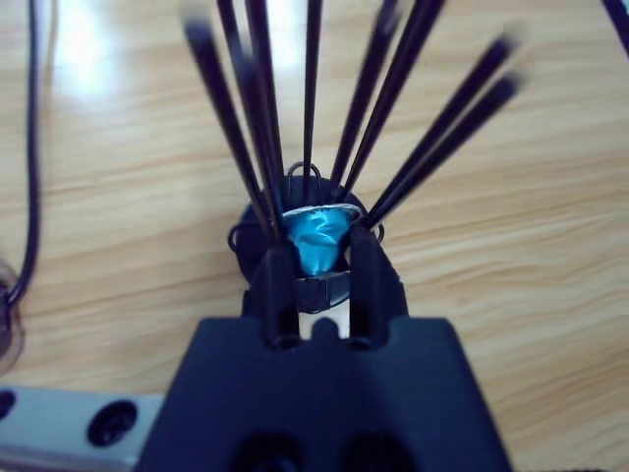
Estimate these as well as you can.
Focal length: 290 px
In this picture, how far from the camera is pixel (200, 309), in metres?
0.223 metres
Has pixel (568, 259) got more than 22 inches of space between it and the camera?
no
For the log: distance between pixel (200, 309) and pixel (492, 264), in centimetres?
24.4 centimetres
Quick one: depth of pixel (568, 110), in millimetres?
289 millimetres
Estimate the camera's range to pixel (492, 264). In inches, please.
9.9 inches
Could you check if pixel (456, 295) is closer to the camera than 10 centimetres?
no
